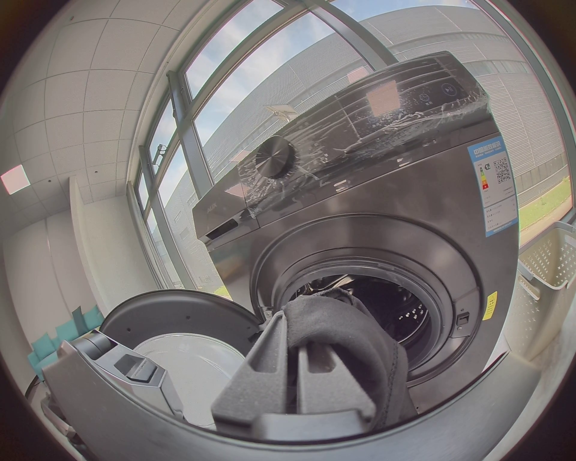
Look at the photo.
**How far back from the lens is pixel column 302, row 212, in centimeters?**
21.7 cm

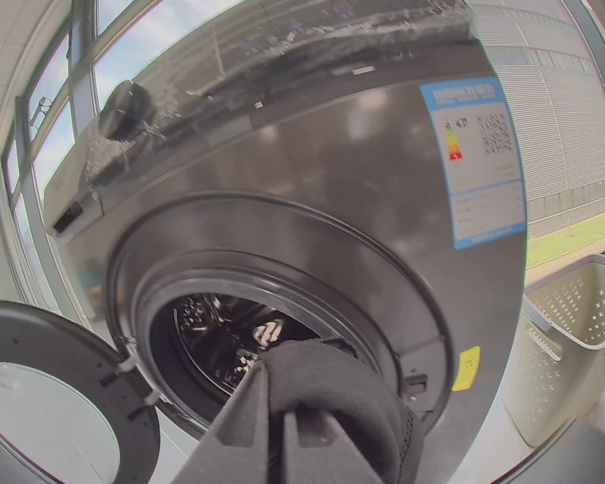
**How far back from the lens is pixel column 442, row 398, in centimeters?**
17.2 cm

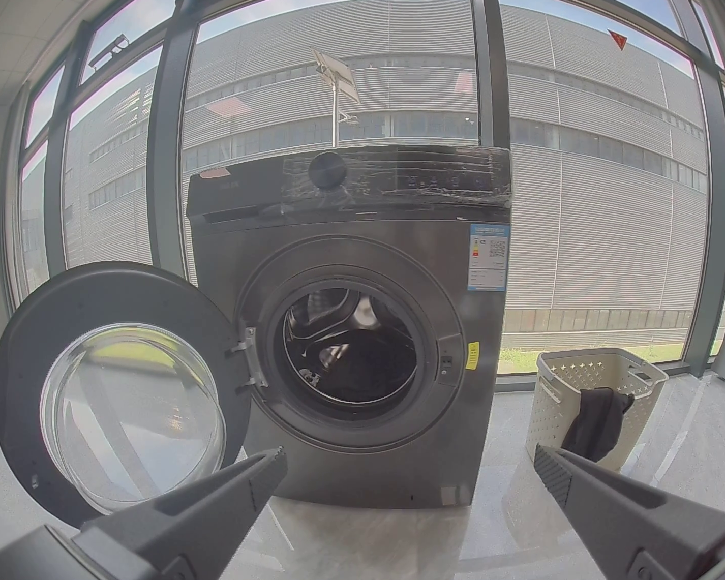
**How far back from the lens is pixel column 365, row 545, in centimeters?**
47.3 cm

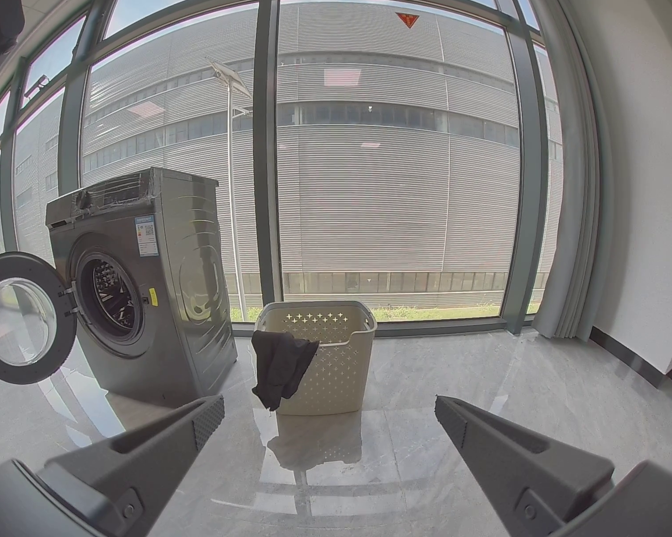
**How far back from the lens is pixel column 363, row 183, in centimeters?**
111.2 cm

